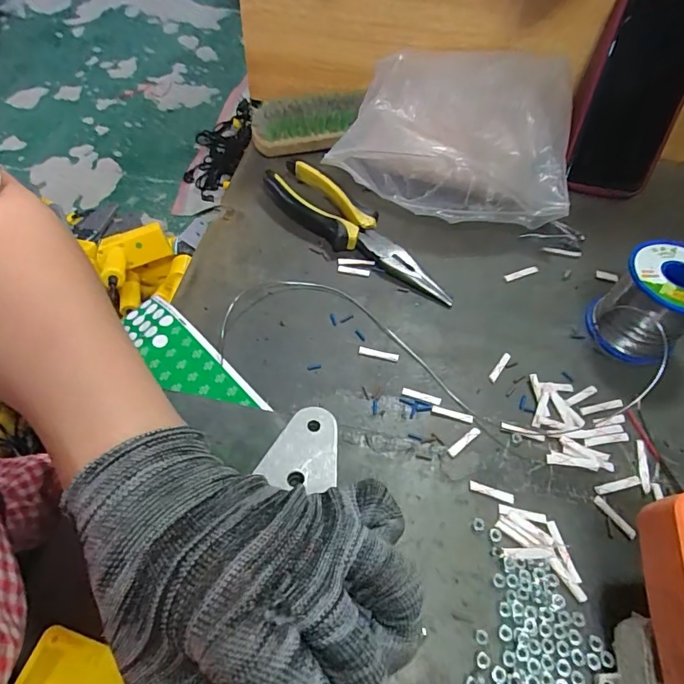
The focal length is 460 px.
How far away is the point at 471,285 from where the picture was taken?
15.10 inches

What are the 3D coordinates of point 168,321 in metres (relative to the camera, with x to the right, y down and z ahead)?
(-0.127, -0.015, 0.339)

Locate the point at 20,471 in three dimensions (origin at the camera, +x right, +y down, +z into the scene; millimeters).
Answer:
(-238, 96, 344)

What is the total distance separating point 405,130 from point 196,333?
0.243m

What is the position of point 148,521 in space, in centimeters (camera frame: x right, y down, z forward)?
(-6.9, 6.4, 16.6)

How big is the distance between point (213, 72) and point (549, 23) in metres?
2.100

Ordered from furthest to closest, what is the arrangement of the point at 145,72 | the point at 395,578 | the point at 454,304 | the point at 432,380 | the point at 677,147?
the point at 145,72
the point at 677,147
the point at 454,304
the point at 432,380
the point at 395,578

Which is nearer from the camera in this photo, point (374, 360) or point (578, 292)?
point (374, 360)

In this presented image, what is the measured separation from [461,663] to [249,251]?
1.023 ft

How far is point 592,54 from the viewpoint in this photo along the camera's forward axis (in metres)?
0.434

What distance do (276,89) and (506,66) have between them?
0.238m

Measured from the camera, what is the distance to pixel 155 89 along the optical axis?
197.8 centimetres

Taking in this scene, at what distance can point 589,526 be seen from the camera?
0.275 metres

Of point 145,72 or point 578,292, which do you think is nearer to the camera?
point 578,292

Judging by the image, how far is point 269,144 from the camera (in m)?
0.449

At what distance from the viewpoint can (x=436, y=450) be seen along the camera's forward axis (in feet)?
0.973

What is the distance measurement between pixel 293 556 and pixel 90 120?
2.113m

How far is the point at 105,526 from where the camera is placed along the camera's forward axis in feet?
0.564

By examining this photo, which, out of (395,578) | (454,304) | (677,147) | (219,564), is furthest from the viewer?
(677,147)

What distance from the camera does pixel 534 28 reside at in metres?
0.422

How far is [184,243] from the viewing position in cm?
86.6

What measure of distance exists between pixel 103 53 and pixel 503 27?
241.5cm

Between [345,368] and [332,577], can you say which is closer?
[332,577]
